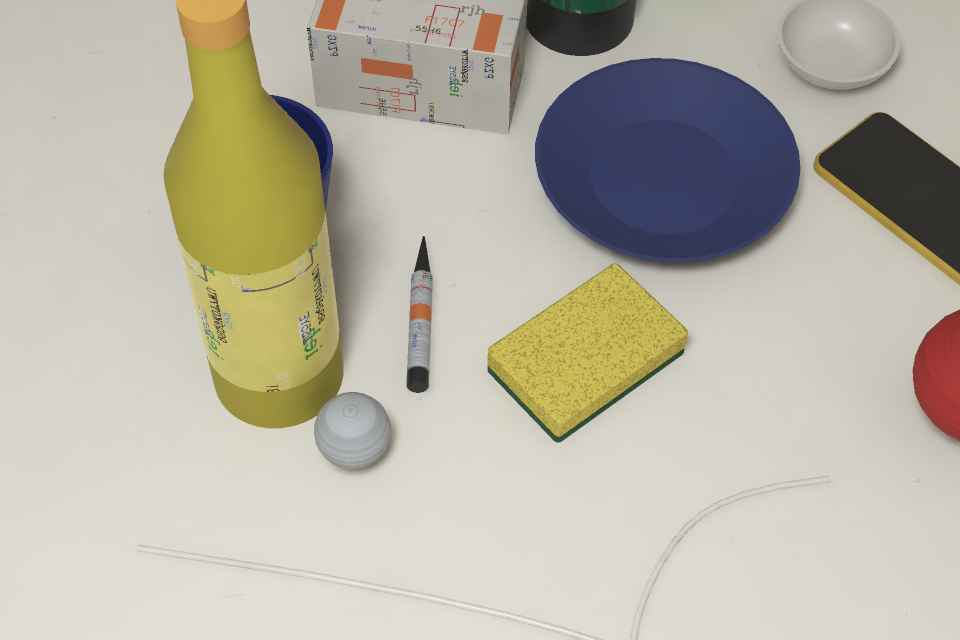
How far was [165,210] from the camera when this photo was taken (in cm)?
100.3

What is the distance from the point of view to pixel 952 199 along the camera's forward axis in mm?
1002

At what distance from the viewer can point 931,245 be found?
98.1 centimetres

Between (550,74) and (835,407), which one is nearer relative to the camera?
(835,407)

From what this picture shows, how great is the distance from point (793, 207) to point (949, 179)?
101 millimetres

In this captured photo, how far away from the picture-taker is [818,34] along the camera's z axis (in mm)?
1085

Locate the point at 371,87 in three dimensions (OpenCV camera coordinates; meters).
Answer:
(-0.070, -0.149, 1.026)

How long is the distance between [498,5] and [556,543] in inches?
13.59

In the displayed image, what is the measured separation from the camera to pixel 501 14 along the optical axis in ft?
3.275

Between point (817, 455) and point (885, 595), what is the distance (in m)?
0.090

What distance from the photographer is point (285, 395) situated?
2.911 ft

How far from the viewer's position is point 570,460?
35.61 inches

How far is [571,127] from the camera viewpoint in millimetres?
1024

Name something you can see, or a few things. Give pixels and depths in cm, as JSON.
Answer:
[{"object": "box", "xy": [420, 59], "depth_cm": 99.6}, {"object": "plate", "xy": [667, 160], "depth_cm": 102.3}]

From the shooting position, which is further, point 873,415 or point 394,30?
point 394,30

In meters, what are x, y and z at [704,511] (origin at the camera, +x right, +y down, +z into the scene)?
(0.124, 0.106, 0.883)

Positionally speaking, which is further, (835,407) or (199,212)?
(835,407)

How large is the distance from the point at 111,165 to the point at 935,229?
0.520 m
